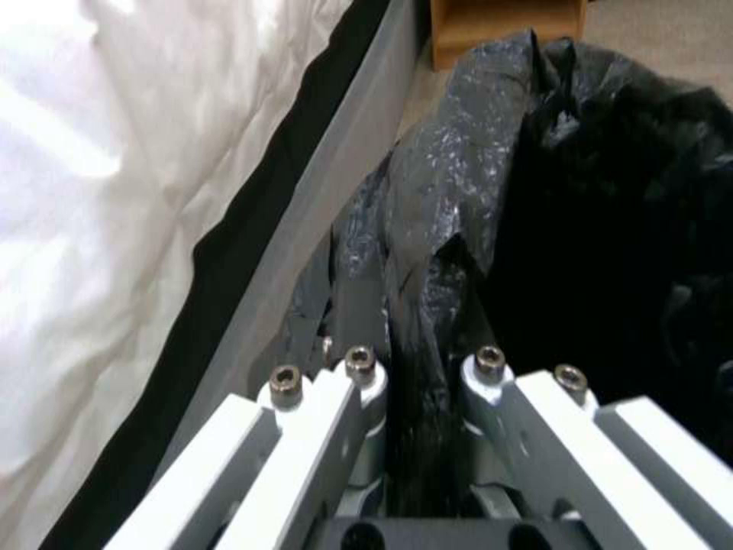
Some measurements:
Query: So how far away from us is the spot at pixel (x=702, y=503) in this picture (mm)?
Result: Somewhere near 62mm.
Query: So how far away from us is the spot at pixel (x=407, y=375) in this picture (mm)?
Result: Somewhere near 102mm.
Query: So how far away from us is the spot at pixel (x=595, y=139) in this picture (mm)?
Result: Somewhere near 160mm.
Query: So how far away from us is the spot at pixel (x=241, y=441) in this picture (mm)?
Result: Somewhere near 76mm.
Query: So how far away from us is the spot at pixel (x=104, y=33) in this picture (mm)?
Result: Somewhere near 252mm.
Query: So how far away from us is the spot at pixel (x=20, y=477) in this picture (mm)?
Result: Somewhere near 230mm.
